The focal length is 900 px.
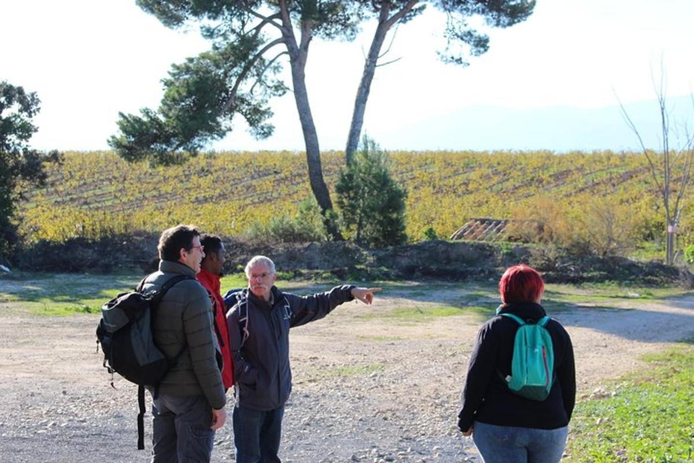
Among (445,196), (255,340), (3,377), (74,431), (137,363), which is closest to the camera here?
(137,363)

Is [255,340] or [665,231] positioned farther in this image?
[665,231]

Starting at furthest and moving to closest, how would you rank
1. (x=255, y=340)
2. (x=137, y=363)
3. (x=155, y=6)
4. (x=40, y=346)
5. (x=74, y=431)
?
(x=155, y=6) → (x=40, y=346) → (x=74, y=431) → (x=255, y=340) → (x=137, y=363)

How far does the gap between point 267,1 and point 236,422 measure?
822 inches

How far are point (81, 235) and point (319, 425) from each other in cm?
1768

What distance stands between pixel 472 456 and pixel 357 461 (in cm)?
95

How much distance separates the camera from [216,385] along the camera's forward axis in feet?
15.4

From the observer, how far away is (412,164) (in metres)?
49.2

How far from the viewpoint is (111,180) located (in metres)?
45.1

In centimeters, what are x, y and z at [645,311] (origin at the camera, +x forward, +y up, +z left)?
(1574, -141, -524)

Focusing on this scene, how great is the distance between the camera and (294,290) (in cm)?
1941

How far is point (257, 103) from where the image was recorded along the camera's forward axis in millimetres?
25750

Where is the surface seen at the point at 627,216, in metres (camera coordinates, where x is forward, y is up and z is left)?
(22.58, 0.37, -7.08)

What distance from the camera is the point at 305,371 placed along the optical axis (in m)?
10.7

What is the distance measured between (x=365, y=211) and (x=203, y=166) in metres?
26.9

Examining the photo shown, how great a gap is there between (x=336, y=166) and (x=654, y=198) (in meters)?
19.5

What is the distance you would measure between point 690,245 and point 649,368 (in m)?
13.7

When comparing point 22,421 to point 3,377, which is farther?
point 3,377

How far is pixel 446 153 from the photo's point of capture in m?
54.0

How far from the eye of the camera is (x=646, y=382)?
955cm

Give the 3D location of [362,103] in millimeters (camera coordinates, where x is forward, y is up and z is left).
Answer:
(25844, 3680, -442)

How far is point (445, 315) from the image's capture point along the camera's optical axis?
15711 mm
